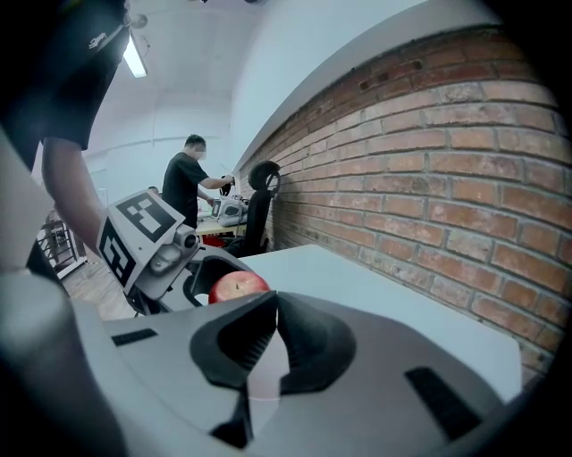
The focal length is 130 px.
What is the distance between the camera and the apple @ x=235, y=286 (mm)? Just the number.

140

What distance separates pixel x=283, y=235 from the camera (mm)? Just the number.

955

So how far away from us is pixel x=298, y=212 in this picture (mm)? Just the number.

763

